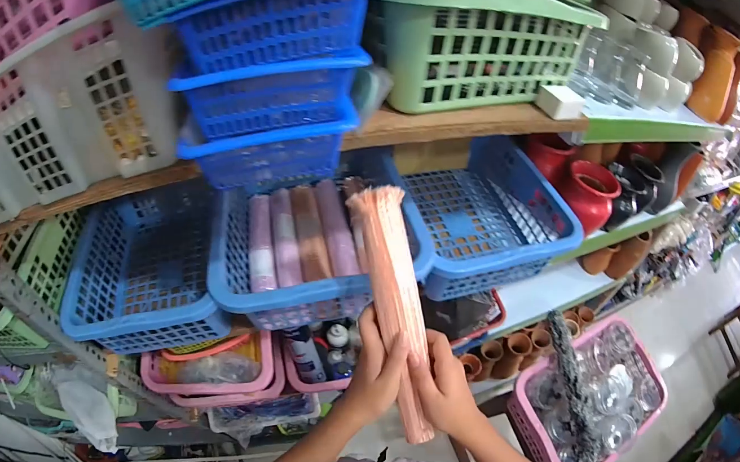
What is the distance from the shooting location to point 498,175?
0.757m

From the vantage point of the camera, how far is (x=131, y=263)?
0.610 m

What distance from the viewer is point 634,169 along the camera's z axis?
0.670 meters

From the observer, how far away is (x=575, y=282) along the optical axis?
115.0 centimetres

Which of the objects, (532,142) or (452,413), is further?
(532,142)

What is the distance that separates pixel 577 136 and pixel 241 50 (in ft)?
1.412

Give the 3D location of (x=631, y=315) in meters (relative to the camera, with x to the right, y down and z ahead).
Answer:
(1.808, 0.573, 1.835)

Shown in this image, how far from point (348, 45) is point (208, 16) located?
0.088m

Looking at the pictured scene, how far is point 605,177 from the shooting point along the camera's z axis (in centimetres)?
63.0

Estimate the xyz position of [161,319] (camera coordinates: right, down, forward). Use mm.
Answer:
(-287, 120, 403)

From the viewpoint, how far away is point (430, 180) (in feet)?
2.645

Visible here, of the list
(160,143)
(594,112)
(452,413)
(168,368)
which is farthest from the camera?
(168,368)

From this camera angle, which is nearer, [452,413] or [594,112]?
[452,413]

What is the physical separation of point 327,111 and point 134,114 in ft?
0.563

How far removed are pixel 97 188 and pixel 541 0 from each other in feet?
1.520

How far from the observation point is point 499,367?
1.265 m

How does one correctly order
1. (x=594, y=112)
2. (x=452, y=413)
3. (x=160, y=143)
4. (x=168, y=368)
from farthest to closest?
1. (x=168, y=368)
2. (x=594, y=112)
3. (x=452, y=413)
4. (x=160, y=143)

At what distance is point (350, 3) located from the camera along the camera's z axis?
17.0 centimetres

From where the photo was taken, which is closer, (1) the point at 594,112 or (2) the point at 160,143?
(2) the point at 160,143

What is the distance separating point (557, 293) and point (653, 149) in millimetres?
639

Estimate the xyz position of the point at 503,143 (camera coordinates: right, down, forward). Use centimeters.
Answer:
(29.8, -19.6, 71.3)

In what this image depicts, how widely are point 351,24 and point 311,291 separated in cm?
31.9

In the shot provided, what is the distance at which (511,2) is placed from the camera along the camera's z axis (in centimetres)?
23.0
